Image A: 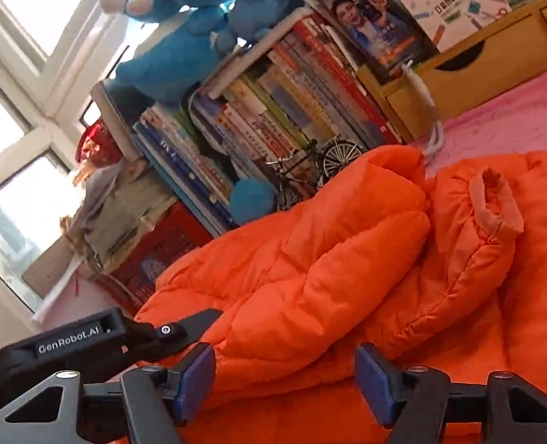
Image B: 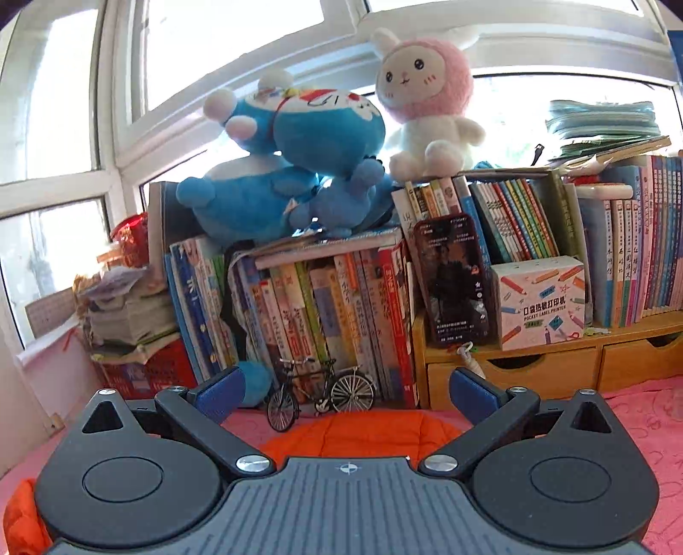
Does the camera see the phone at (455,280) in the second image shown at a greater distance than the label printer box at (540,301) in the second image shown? yes
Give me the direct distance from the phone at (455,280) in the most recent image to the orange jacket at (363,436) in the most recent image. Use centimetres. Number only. 20.9
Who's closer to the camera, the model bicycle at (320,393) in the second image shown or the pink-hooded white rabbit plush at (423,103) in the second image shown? pink-hooded white rabbit plush
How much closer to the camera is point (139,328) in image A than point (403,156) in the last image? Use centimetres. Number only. 20.0
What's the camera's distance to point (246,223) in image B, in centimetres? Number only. 40.7
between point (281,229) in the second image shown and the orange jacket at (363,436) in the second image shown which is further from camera point (281,229) in the second image shown
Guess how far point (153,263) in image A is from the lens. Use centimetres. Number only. 75.6
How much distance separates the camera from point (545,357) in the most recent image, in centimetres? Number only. 32.1
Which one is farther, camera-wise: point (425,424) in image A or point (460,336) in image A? point (460,336) in image A
